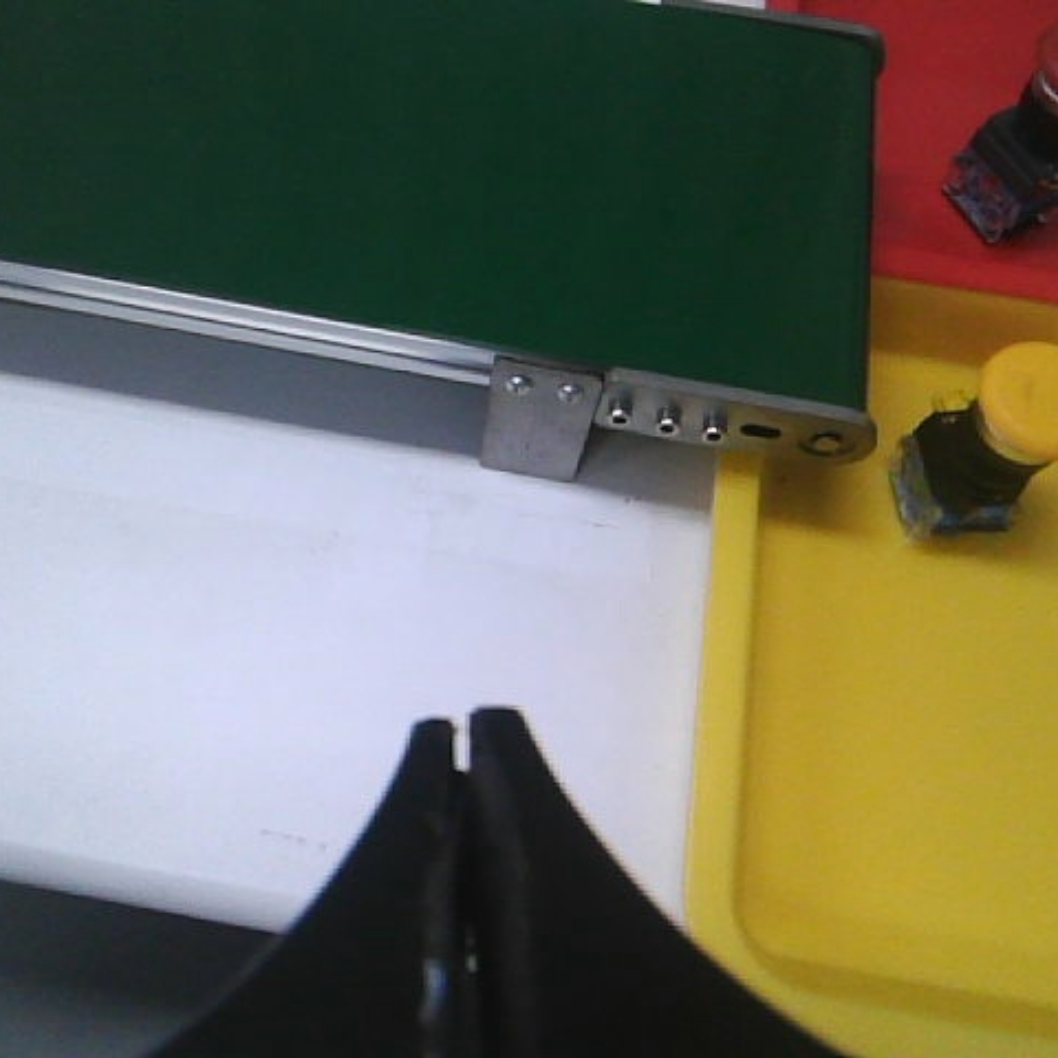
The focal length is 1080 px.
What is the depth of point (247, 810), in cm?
32.8
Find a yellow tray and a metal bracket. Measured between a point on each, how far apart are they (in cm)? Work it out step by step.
Yellow tray: pixel (933, 814), depth ≈ 33.3 cm
Metal bracket: pixel (541, 406), depth ≈ 33.4 cm
Gap in the image plane ≈ 17.2 cm
Depth gap = 33.4 - 33.3 = 0.1 cm
Straight-line distance = √(gap in the image plane² + depth gap²) = √(17.2² + 0.1²) = 17.2 cm
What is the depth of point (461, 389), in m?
0.342
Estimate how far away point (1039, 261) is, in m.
0.423
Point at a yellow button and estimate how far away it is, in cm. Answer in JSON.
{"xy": [1045, 402], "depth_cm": 31.1}
